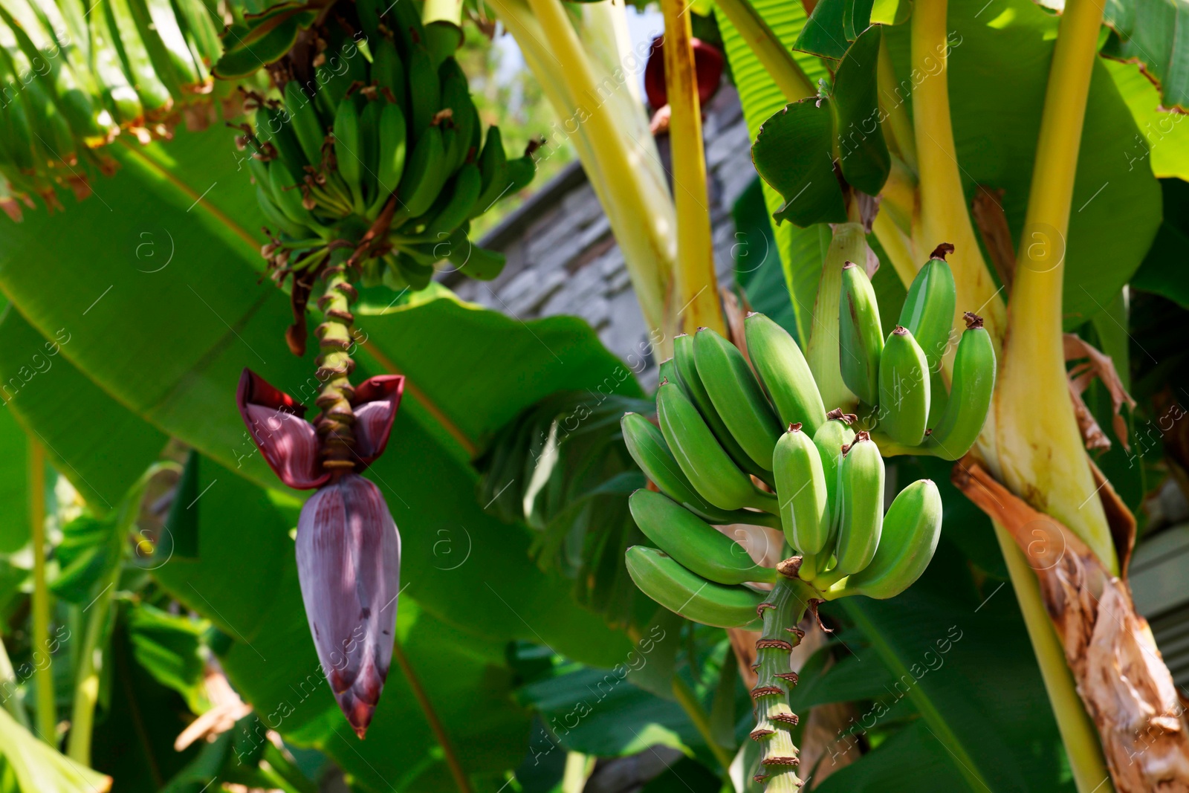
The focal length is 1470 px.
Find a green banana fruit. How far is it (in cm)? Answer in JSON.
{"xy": [673, 476], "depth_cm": 104.3}
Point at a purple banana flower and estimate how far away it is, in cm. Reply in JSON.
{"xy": [337, 536], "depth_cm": 110.8}
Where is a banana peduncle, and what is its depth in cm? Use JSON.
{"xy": [336, 370], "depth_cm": 115.6}
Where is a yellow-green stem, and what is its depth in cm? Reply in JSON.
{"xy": [41, 596], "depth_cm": 208.2}
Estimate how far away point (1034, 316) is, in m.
1.32
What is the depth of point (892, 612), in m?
1.57
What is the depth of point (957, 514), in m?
1.64
